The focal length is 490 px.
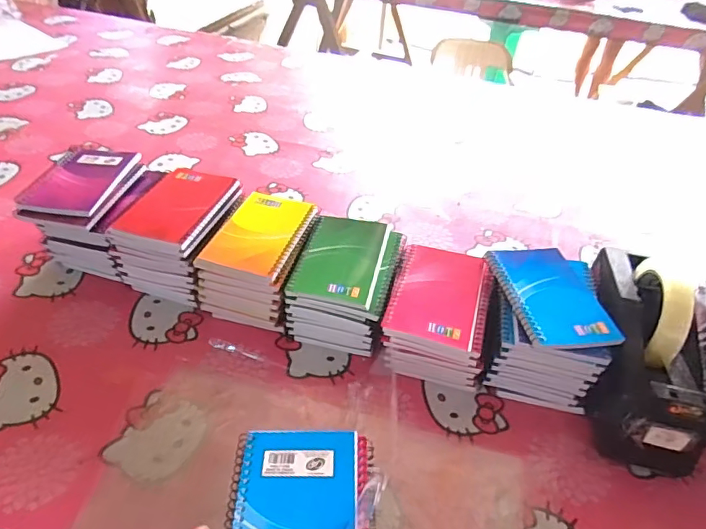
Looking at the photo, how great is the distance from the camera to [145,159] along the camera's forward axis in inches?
29.81

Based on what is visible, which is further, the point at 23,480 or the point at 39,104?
the point at 39,104

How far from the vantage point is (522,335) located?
44.4cm

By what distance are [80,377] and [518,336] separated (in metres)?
0.406

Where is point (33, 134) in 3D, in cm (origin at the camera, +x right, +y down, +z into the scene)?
(-52.2, -21.3, 80.0)

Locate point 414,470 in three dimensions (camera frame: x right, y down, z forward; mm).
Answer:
(53, 176, 420)

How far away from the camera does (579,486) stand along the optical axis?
41.6 centimetres

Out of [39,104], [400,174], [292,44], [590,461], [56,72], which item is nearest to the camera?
[590,461]

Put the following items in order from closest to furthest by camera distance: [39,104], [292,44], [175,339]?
1. [175,339]
2. [39,104]
3. [292,44]

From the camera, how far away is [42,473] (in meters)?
0.394

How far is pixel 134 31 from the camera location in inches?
48.22

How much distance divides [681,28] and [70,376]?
6.665 ft

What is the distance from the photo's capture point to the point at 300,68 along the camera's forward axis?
1131 millimetres

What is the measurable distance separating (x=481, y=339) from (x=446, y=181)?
37.5cm

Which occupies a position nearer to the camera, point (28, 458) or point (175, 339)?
point (28, 458)

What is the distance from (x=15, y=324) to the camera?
50.1 cm

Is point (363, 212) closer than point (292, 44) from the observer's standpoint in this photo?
Yes

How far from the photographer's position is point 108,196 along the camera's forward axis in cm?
54.9

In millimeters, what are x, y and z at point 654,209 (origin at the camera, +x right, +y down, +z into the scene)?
(444, -82, 727)

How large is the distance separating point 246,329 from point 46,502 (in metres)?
0.222

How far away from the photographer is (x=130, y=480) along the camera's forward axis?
0.390 metres

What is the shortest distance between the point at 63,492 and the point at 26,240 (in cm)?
33.8

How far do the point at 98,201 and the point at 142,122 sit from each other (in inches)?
14.74
